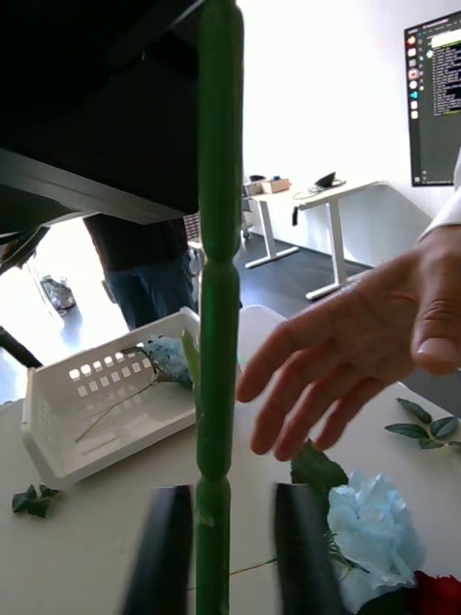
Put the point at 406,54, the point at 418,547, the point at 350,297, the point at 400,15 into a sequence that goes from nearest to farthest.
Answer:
the point at 350,297, the point at 418,547, the point at 406,54, the point at 400,15

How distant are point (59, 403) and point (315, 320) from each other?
2.332 feet

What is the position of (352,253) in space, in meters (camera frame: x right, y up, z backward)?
(1.054, 0.461, -3.123)

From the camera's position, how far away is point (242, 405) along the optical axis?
0.703m

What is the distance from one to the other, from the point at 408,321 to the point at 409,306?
0.011 m

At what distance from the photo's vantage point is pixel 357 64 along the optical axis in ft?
7.941

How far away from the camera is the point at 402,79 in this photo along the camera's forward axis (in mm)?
2170

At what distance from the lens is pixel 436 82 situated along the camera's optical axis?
1514mm

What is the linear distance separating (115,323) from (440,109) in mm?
2835

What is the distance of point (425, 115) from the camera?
161.2cm

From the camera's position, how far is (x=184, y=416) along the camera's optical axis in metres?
0.651

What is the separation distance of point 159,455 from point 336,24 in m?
2.920

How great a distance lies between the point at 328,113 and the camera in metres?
2.790

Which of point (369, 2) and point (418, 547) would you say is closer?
point (418, 547)

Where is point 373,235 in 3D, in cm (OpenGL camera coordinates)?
(111.2, 55.1, -284.0)

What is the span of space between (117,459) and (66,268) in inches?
152.41

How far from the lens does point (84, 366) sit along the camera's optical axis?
0.837 m

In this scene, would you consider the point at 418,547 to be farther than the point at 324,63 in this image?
No

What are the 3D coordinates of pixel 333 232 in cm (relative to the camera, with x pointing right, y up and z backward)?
(77.1, 54.8, -269.1)

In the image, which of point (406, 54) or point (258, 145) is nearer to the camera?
point (406, 54)

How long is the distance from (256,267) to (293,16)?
1.992 m

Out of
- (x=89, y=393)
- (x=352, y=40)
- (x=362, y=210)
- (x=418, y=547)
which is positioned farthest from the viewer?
(x=362, y=210)

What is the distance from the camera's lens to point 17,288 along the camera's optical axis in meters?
3.720
